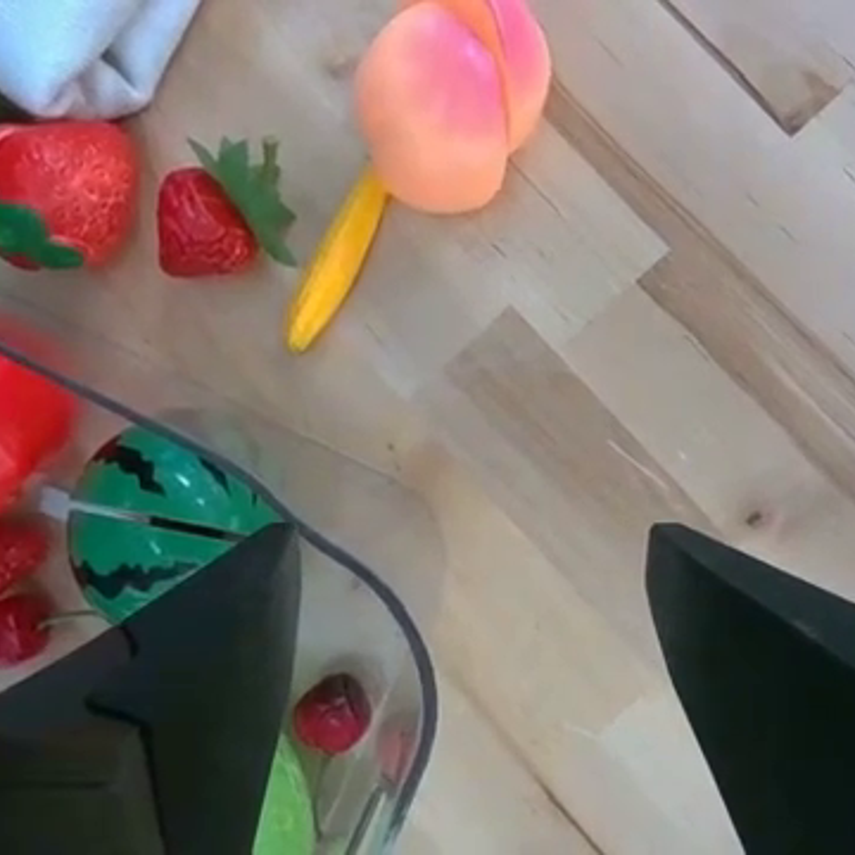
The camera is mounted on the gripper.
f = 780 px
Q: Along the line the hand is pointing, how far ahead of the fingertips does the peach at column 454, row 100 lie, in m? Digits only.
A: 0.108
